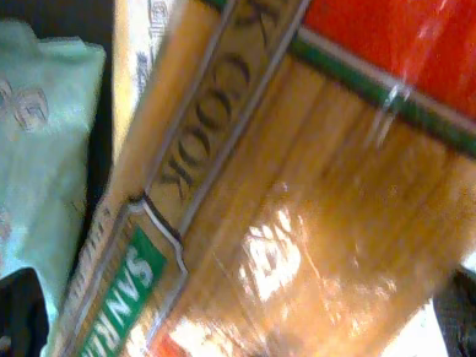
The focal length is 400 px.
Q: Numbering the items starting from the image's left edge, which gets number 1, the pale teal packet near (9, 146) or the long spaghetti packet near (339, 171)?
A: The pale teal packet
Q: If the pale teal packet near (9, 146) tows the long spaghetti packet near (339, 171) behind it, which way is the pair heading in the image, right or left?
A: Left
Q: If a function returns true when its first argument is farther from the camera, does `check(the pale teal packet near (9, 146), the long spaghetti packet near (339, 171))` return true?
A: Yes
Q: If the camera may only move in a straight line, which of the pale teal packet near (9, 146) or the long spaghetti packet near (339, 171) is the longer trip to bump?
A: The pale teal packet
